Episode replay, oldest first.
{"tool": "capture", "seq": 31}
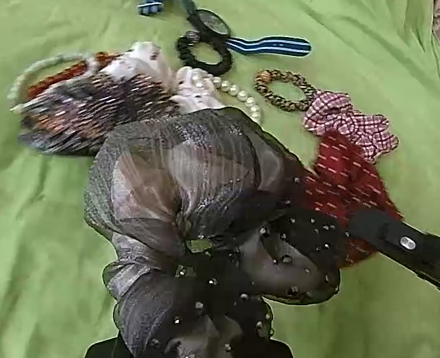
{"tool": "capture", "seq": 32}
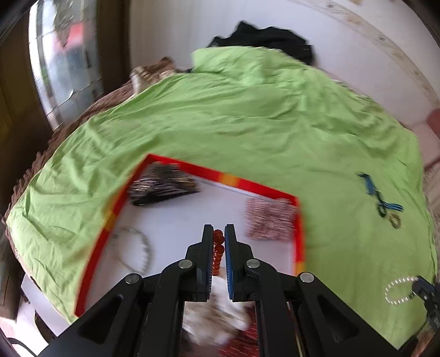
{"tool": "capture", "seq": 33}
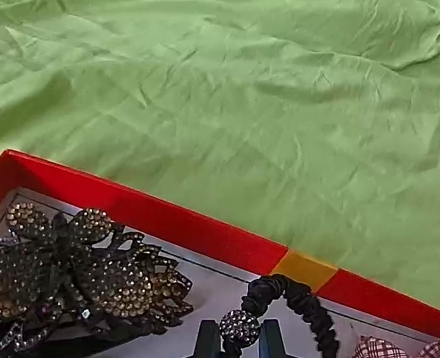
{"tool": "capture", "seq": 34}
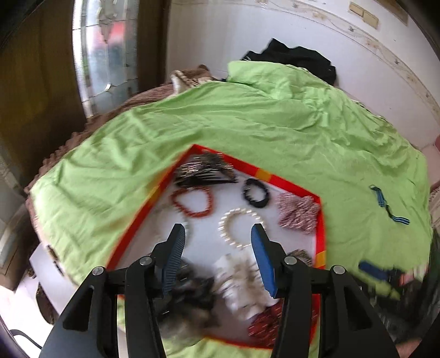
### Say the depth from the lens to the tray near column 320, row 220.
The tray near column 320, row 220 lies at roughly 25.1 cm from the camera.

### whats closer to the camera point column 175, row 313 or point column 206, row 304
Of point column 175, row 313 and point column 206, row 304, the camera is closer to point column 175, row 313.

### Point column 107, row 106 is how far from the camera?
From the look of it, point column 107, row 106 is 68.2 cm from the camera.

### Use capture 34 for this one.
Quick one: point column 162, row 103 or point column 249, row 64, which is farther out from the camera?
Between point column 162, row 103 and point column 249, row 64, the one that lies farther from the camera is point column 249, row 64.

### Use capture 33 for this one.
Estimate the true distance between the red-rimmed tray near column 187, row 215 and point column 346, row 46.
A string stretched from the red-rimmed tray near column 187, row 215 to point column 346, row 46 would measure 27.3 cm.

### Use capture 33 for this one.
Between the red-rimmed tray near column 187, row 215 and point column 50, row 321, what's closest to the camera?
From the camera's viewpoint, the closer of the red-rimmed tray near column 187, row 215 and point column 50, row 321 is point column 50, row 321.

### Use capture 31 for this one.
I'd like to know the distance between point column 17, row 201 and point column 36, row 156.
The segment joining point column 17, row 201 and point column 36, row 156 has a length of 3.3 cm.

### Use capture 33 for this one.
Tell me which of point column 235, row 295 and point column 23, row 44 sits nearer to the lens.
For point column 235, row 295 versus point column 23, row 44, closer to the camera is point column 235, row 295.

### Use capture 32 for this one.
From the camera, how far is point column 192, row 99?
The depth of point column 192, row 99 is 43.4 cm.

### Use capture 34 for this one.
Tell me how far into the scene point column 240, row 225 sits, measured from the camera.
The distance from the camera to point column 240, row 225 is 24.3 cm.

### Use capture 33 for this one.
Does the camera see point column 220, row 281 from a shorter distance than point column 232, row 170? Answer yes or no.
Yes.

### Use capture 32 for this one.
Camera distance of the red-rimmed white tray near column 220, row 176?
The red-rimmed white tray near column 220, row 176 is at a depth of 27.9 cm.

